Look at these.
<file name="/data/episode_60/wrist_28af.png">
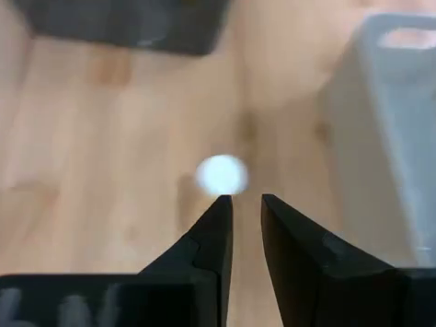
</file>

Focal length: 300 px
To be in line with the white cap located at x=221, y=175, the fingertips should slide 0.012 metres left.
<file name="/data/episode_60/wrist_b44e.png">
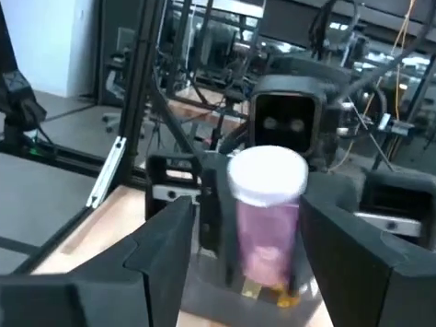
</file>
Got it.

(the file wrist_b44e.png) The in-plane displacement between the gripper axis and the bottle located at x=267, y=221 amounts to 0.006 metres right and 0.007 metres down.
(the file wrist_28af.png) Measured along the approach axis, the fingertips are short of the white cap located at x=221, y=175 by 0.068 metres.
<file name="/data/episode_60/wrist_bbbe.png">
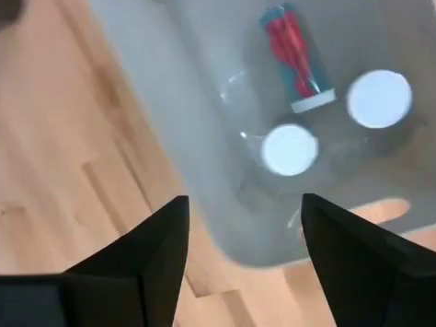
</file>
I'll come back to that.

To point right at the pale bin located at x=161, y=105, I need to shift 0.044 metres left and 0.026 metres up.
